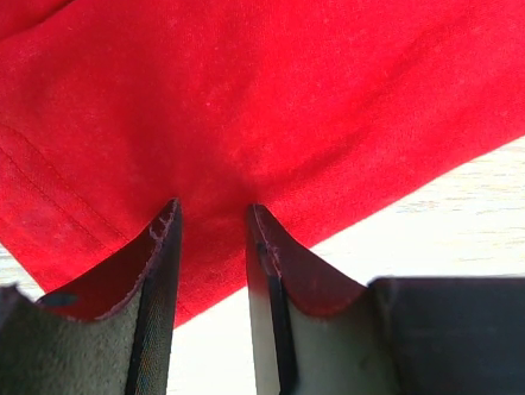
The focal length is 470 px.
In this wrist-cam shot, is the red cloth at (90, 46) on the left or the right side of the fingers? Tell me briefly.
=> Left!
